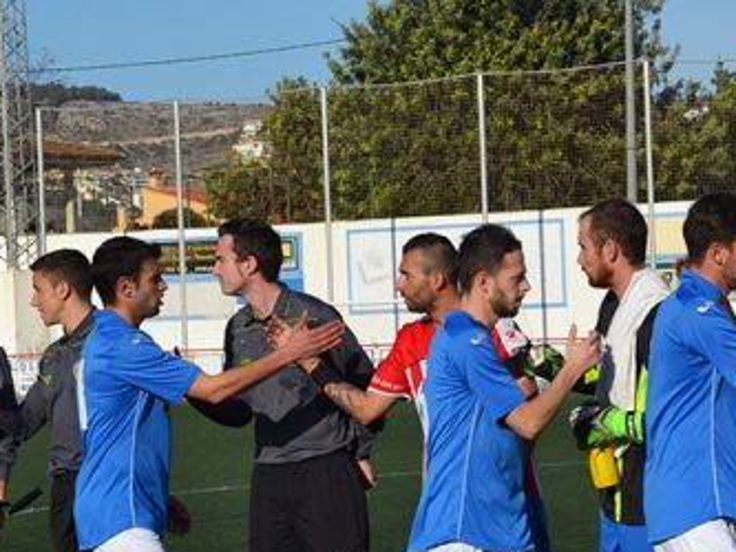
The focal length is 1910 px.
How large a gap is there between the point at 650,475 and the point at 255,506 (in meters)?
2.07

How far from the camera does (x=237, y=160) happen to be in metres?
50.3

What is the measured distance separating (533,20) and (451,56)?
2796 mm

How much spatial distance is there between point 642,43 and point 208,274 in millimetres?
22793

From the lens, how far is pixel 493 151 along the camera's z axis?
109ft

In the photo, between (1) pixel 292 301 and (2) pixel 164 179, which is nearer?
(1) pixel 292 301

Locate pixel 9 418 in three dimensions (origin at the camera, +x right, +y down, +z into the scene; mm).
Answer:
(-1463, 586, 7934)

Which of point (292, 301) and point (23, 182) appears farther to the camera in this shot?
point (23, 182)

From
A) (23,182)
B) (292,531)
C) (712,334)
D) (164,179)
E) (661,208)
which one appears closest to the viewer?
(712,334)

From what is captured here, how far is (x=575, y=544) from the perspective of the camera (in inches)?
532

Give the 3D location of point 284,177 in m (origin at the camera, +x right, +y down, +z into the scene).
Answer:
(-1.95, -2.29, 44.77)

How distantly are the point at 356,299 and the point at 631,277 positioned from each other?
92.2 feet

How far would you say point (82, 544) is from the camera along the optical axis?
6822 mm

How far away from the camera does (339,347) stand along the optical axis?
7693 millimetres

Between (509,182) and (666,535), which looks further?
(509,182)

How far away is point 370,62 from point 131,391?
49.0m

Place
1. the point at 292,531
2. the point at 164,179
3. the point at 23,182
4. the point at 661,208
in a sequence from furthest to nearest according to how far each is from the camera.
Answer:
the point at 164,179, the point at 23,182, the point at 661,208, the point at 292,531

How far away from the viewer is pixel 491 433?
20.9ft

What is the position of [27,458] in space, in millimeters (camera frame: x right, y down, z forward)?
(-3994, 2149, 22749)

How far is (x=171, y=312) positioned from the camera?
3501 cm

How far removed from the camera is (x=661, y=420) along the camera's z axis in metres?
5.98

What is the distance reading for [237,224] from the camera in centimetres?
756

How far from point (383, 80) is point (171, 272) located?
19289 millimetres
